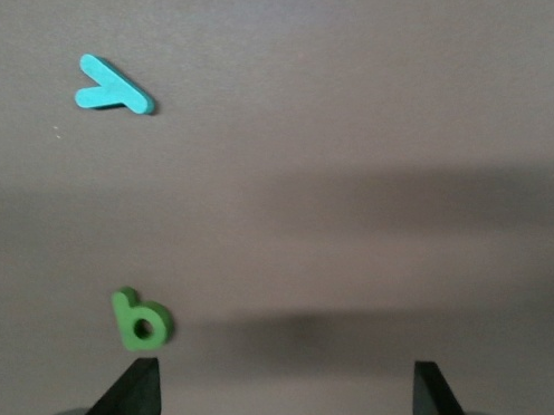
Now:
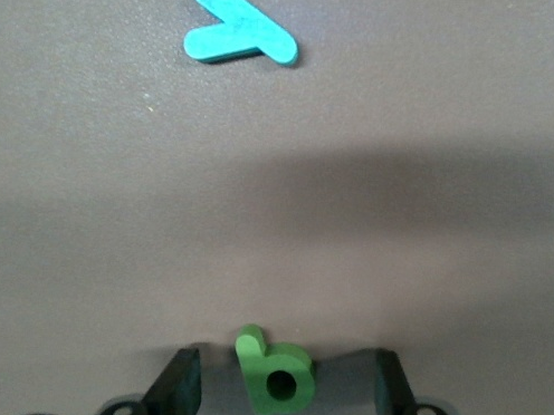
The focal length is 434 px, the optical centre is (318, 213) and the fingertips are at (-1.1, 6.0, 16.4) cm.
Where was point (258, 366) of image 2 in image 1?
[126, 315]
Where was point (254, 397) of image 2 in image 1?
[124, 337]
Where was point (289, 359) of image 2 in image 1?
[149, 311]
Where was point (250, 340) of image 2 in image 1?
[122, 296]
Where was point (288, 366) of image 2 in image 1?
[148, 316]
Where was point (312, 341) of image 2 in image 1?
[172, 301]
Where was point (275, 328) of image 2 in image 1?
[145, 290]
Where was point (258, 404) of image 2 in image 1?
[127, 341]
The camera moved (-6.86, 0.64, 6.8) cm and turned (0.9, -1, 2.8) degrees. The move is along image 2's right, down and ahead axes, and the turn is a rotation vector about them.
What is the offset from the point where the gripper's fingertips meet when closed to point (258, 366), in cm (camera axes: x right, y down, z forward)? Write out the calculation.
Same point in image 1: (126, 315)
Lens distortion: small
Corrected for the turn = (126, 315) rotated by (-0.9, 1, -2.8) degrees = (140, 330)
Parallax in x = 140 - 258 = -118 px
Pixels from centre = 140 - 318 = -178 px
Depth = (focal length * move right - pixels from centre * move ahead) / parallax = (434 * (-6.86) - (-178) * 6.8) / (-118) = (-2977.24 - (-1210.4)) / (-118) = -1766.84 / (-118) = 15.0 cm
Right of the camera = (x - centre x) * depth / focal length = (258 - 318) * 15.0 / 434 = -2.1 cm
Down from the camera = (y - centre y) * depth / focal length = (366 - 213) * 15.0 / 434 = 5.3 cm
Offset = (right, down, depth) - fingertips = (-2.1, 5.3, 15.0) - (-1.1, 6.0, 16.4) = (-1.0, -0.7, -1.4) cm
Would closing now pinch that exact spot? yes
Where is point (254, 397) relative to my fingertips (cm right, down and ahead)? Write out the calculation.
Same point in image 1: (124, 337)
Lens distortion: small
Corrected for the turn = (124, 337) rotated by (-0.9, 1, -2.8) degrees = (139, 353)
Parallax in x = 139 - 254 = -115 px
Pixels from centre = 139 - 318 = -179 px
Depth = (focal length * move right - pixels from centre * move ahead) / parallax = (434 * (-6.86) - (-179) * 6.8) / (-115) = (-2977.24 - (-1217.2)) / (-115) = -1760.04 / (-115) = 15.3 cm
Right of the camera = (x - centre x) * depth / focal length = (254 - 318) * 15.3 / 434 = -2.3 cm
Down from the camera = (y - centre y) * depth / focal length = (397 - 213) * 15.3 / 434 = 6.5 cm
Offset = (right, down, depth) - fingertips = (-2.3, 6.5, 15.3) - (-1.1, 6.0, 16.4) = (-1.2, 0.5, -1.1) cm
Would closing now pinch that exact spot? yes
